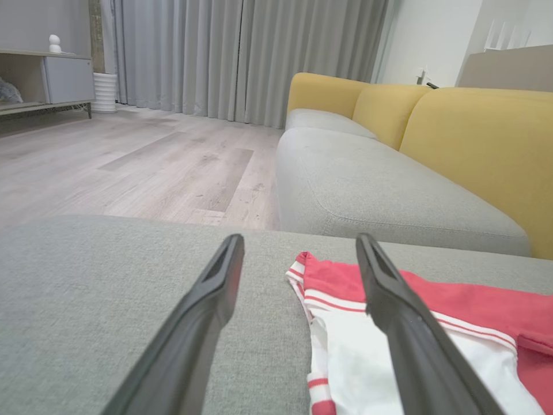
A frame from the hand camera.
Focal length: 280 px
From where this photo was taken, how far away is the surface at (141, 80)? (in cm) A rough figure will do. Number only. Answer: 342
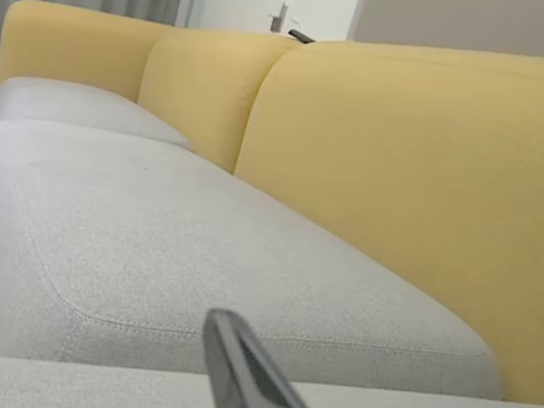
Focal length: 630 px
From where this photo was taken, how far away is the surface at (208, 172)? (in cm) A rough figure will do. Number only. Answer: 131
